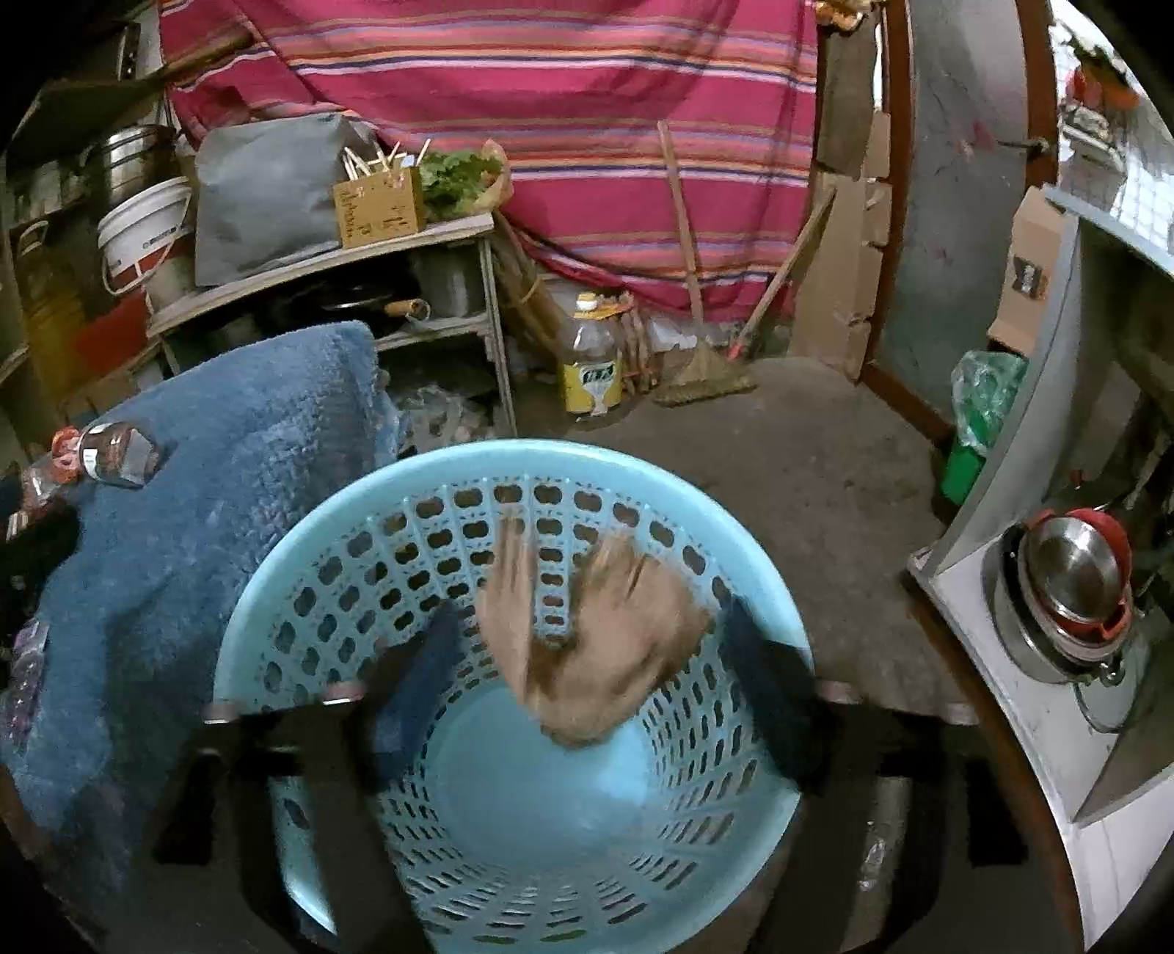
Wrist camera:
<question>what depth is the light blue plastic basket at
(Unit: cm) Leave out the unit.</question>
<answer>24.6</answer>
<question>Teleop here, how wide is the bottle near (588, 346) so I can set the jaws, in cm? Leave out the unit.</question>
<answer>14.7</answer>
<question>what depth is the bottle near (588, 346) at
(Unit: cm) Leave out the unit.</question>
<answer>105.5</answer>
